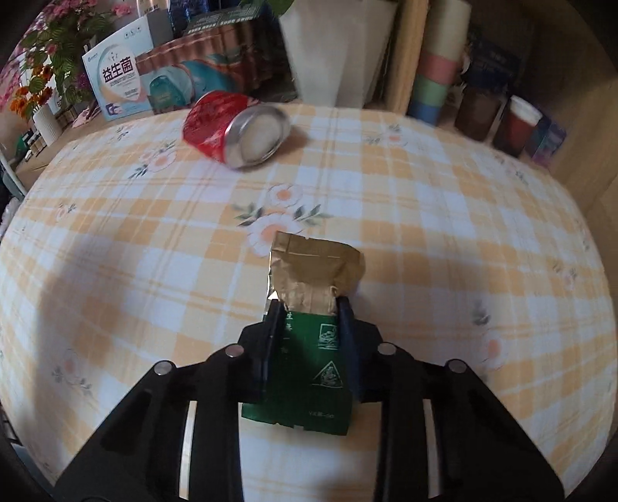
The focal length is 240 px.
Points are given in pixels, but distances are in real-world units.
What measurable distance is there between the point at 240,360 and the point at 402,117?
1.084 feet

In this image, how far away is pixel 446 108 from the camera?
1.213 feet

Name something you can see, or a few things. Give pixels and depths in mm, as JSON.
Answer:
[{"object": "table", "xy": [444, 216], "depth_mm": 179}]

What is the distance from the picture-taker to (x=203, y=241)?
0.530ft

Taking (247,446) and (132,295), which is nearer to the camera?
(247,446)

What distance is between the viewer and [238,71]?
28.0cm

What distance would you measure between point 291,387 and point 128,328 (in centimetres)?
12.1

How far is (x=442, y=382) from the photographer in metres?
0.062

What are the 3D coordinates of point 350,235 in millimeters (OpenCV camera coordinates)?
(29, -8, 165)

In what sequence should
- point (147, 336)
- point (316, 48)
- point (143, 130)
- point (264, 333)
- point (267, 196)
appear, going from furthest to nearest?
point (143, 130) > point (316, 48) > point (267, 196) > point (147, 336) > point (264, 333)

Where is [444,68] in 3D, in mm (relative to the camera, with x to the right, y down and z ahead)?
(188, -249, 219)

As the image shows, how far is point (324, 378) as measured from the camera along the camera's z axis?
0.095m

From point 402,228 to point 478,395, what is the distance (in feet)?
0.450

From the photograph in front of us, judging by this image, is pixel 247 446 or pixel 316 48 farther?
pixel 316 48

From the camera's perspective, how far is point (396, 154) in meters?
0.222

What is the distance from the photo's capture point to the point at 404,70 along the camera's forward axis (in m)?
0.220

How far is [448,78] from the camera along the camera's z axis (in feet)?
0.766

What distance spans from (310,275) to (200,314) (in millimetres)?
74
